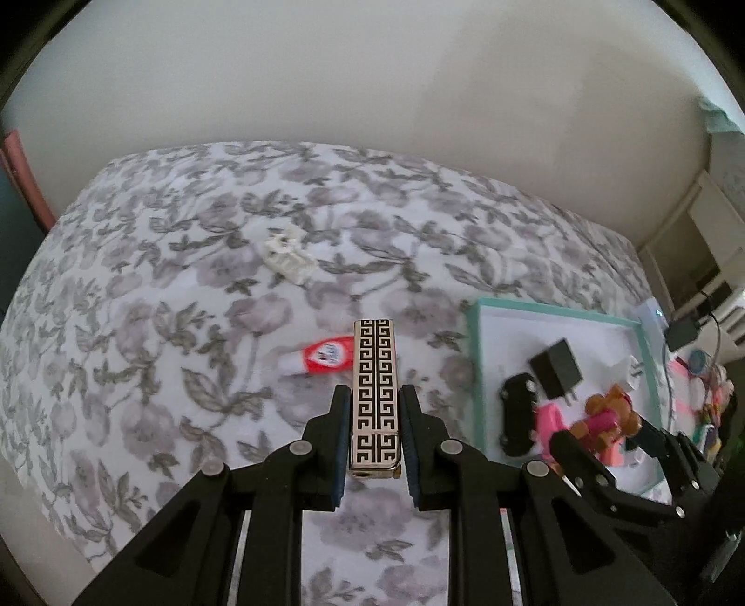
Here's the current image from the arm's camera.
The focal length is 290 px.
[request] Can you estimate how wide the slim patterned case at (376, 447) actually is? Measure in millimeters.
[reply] roughly 17 millimeters
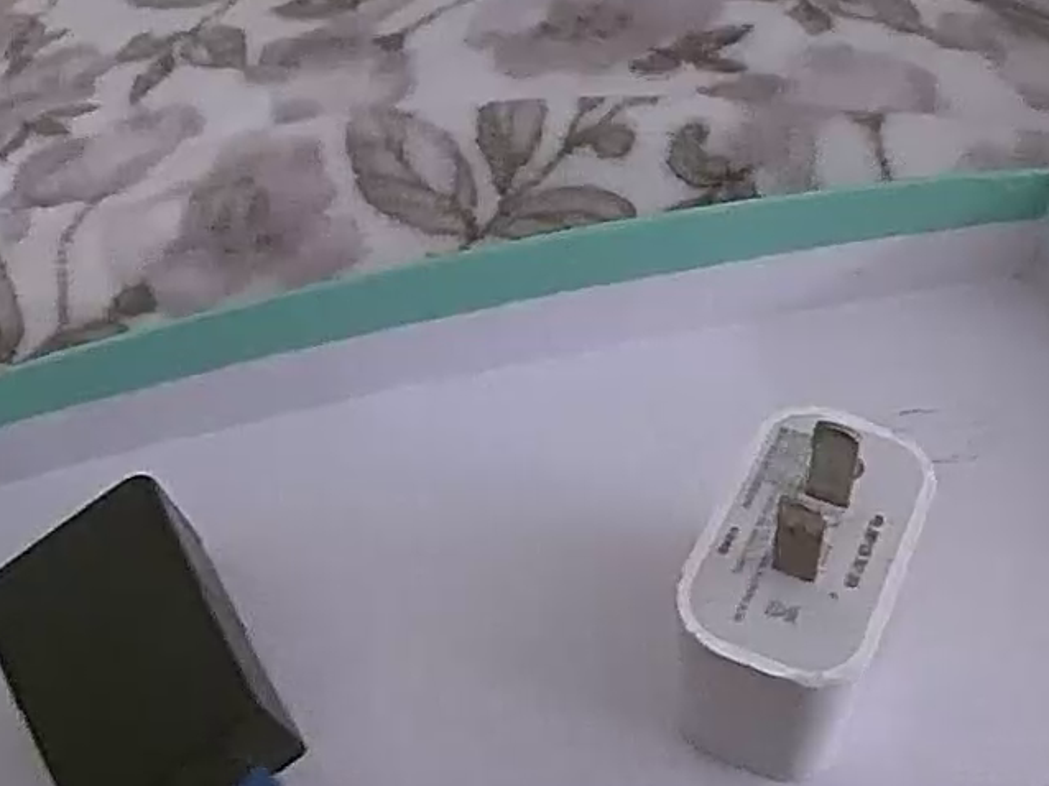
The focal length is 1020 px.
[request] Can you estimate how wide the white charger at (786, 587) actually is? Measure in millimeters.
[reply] roughly 27 millimeters
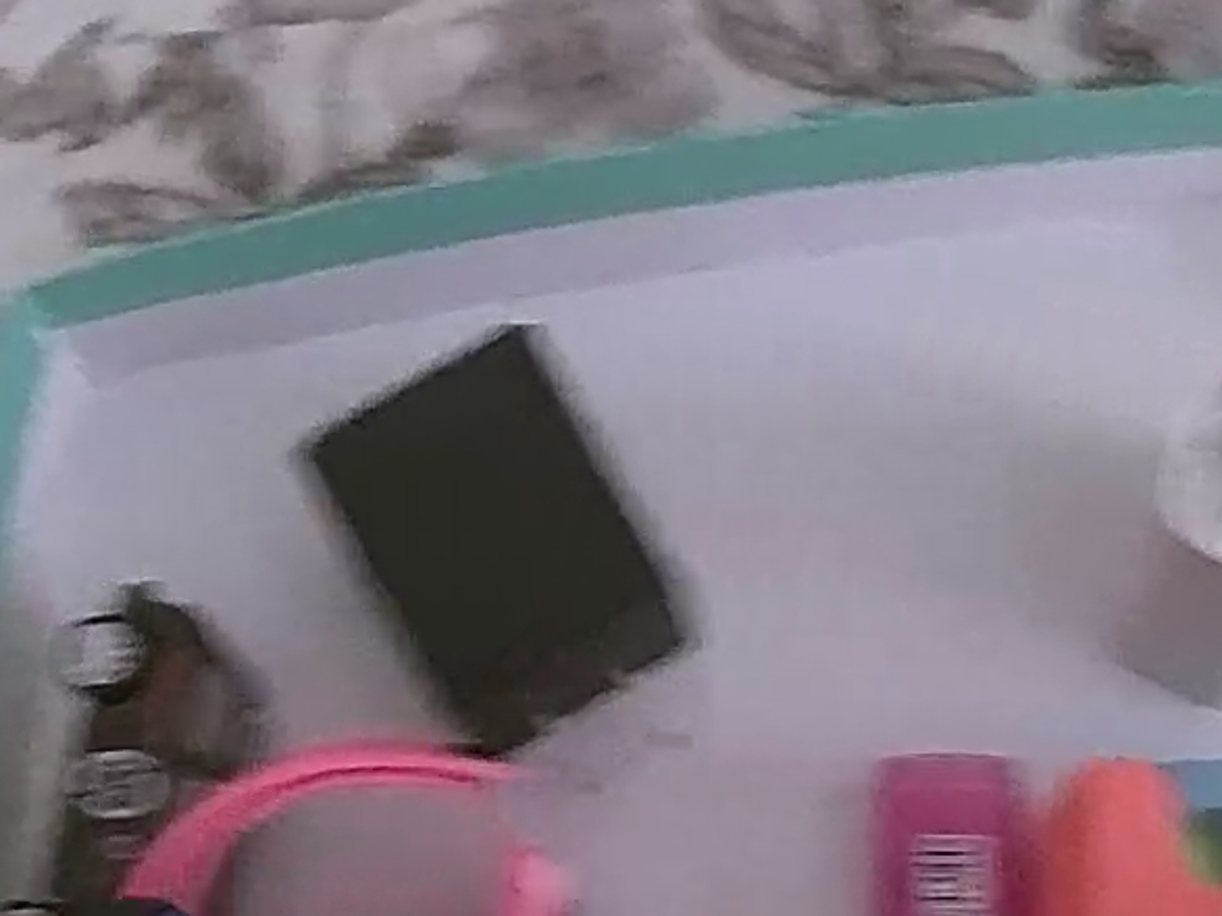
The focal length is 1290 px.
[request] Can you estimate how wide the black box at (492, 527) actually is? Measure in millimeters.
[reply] roughly 36 millimeters
